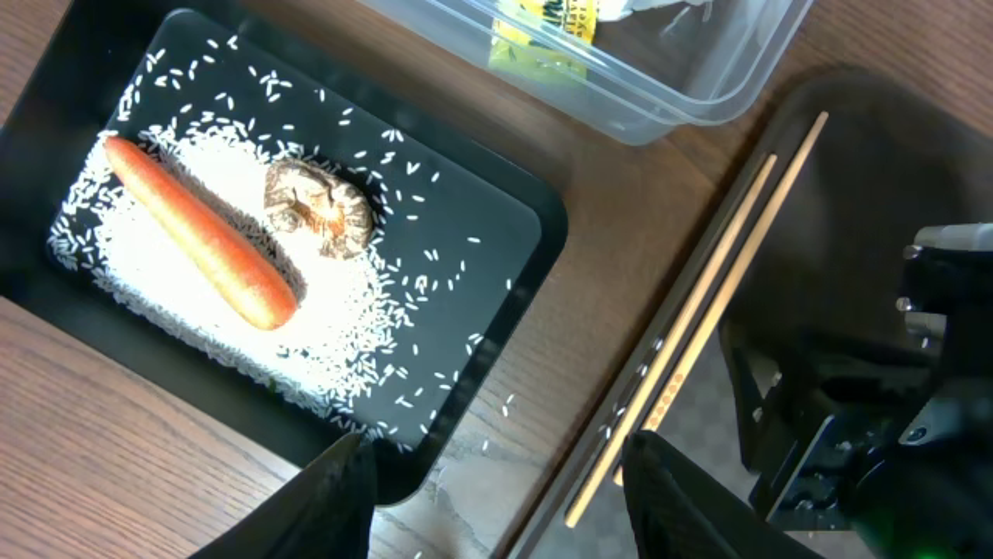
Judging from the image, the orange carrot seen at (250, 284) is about 139 mm long.
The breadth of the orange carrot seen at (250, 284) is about 24 mm.
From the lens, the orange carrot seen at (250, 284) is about 261 mm away.
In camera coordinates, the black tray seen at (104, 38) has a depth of 267 mm.
